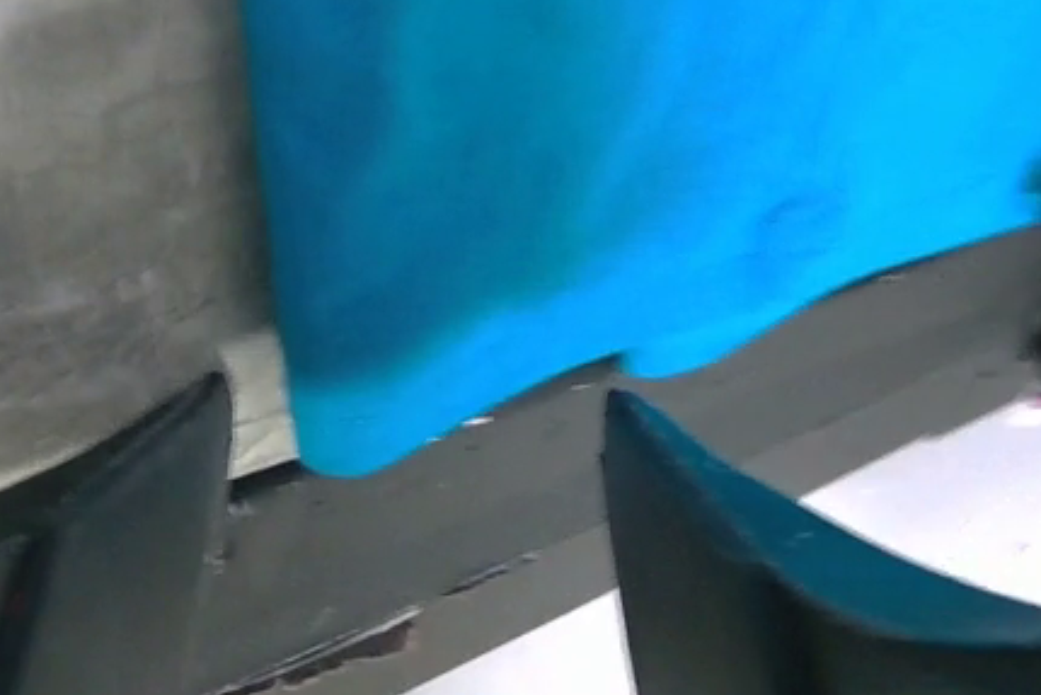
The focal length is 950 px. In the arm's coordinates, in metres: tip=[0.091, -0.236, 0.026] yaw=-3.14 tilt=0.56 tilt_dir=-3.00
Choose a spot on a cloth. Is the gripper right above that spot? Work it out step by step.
Cloth: at (666, 20)
Going straight down, the gripper lands at: (394, 377)
Offset right in the picture ≈ 0.049 m
Offset up in the picture ≈ 0.048 m
Picture right, in the arm's axes = (cos(yaw), sin(yaw)) = (cos(-3.14), sin(-3.14)) = (-1.000, -0.002)
Picture up, in the arm's axes = (-sin(yaw), cos(yaw)) = (0.002, -1.000)
Move = offset right × picture right + offset up × picture up = 0.049 × (-1.000, -0.002) + 0.048 × (0.002, -1.000) = (-0.049, -0.048) m
Goal = tip + move = (0.091, -0.236) + (-0.049, -0.048) = (0.042, -0.284) m
Distance to move = √((-0.049)² + (-0.048)²) = 0.069 m
Lined up (within 0.02 m)? 0.069 ≥ 0.02, so no
